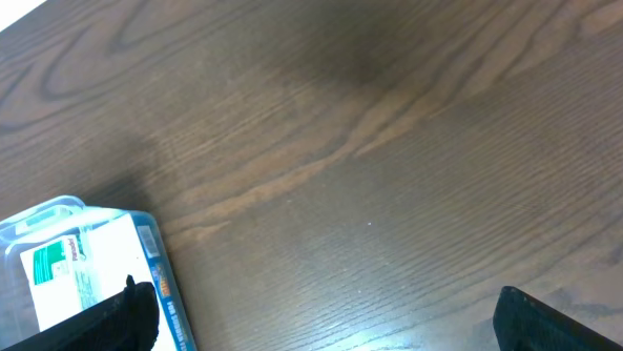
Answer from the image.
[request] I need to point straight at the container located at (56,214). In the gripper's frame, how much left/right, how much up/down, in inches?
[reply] Move 9.7 inches left and 3.1 inches down.
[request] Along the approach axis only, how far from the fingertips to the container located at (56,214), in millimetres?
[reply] 196 millimetres or so.
